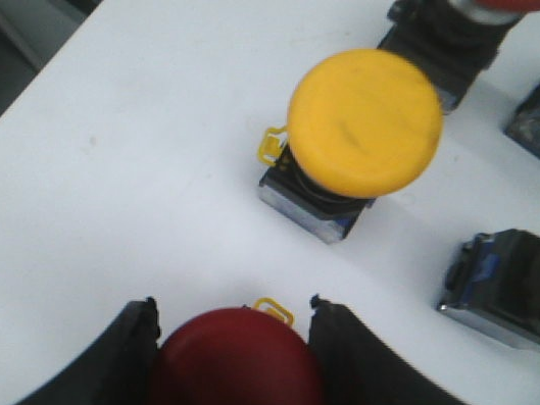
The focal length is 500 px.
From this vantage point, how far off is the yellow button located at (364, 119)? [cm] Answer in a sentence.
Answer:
Seen from the camera, the yellow button located at (364, 119) lies at a depth of 12 cm.
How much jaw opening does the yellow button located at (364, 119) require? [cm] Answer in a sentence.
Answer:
From the image, the width of the yellow button located at (364, 119) is estimated at 4 cm.
